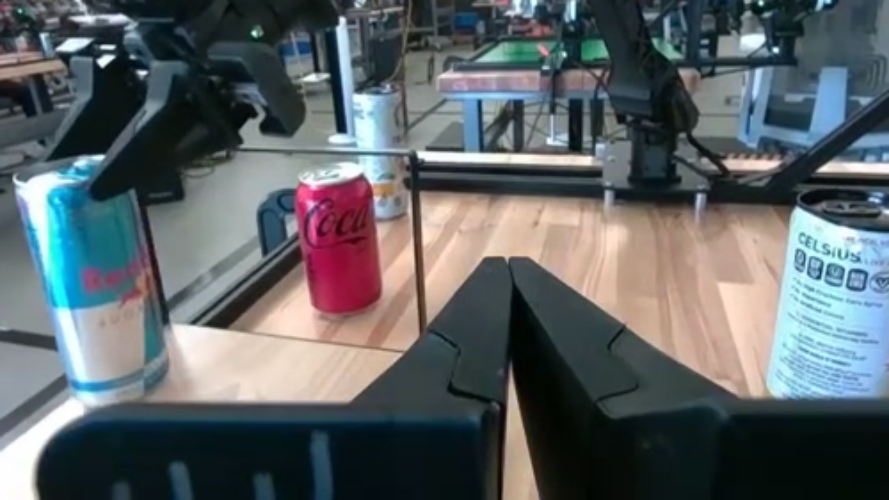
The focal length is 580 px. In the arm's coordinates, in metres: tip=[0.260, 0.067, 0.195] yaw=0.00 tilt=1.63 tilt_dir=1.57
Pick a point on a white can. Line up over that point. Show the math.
White can: pixel (857, 251)
Where the gripper would land: below the picture
Offset right in the picture ≈ 0.166 m
Offset up in the picture ≈ 0.137 m
Picture right, in the arm's axes = (cos(yaw), sin(yaw)) = (cos(0.00), sin(0.00)) = (1.000, 0.000)
Picture up, in the arm's axes = (-sin(yaw), cos(yaw)) = (0.000, 1.000)
Move = offset right * picture right + offset up * picture up = 0.166 * (1.000, 0.000) + 0.137 * (0.000, 1.000) = (0.166, 0.137) m
Goal = tip + move = (0.260, 0.067) + (0.166, 0.137) = (0.426, 0.204) m
Distance to move = sqrt(0.166^2 + 0.137^2) = 0.215 m
Lined up already (within 0.02 m)? 0.215 >= 0.02, so no
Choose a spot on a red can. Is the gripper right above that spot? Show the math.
Red can: pixel (333, 191)
Where the gripper would land: below the picture
Offset right in the picture ≈ -0.116 m
Offset up in the picture ≈ 0.346 m
Picture right, in the arm's axes = (cos(yaw), sin(yaw)) = (cos(0.00), sin(0.00)) = (1.000, 0.000)
Picture up, in the arm's axes = (-sin(yaw), cos(yaw)) = (0.000, 1.000)
Move = offset right * picture right + offset up * picture up = -0.116 * (1.000, 0.000) + 0.346 * (0.000, 1.000) = (-0.116, 0.346) m
Goal = tip + move = (0.260, 0.067) + (-0.116, 0.346) = (0.144, 0.413) m
Distance to move = sqrt((-0.116)^2 + 0.346^2) = 0.365 m
Lined up (within 0.02 m)? 0.365 >= 0.02, so no
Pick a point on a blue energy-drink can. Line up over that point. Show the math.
Blue energy-drink can: pixel (88, 241)
Where the gripper would land: below the picture
Offset right in the picture ≈ -0.201 m
Offset up in the picture ≈ 0.170 m
Picture right, in the arm's axes = (cos(yaw), sin(yaw)) = (cos(0.00), sin(0.00)) = (1.000, 0.000)
Picture up, in the arm's axes = (-sin(yaw), cos(yaw)) = (0.000, 1.000)
Move = offset right * picture right + offset up * picture up = -0.201 * (1.000, 0.000) + 0.170 * (0.000, 1.000) = (-0.201, 0.170) m
Goal = tip + move = (0.260, 0.067) + (-0.201, 0.170) = (0.059, 0.237) m
Distance to move = sqrt((-0.201)^2 + 0.170^2) = 0.263 m
Lined up already (within 0.02 m)? 0.263 >= 0.02, so no
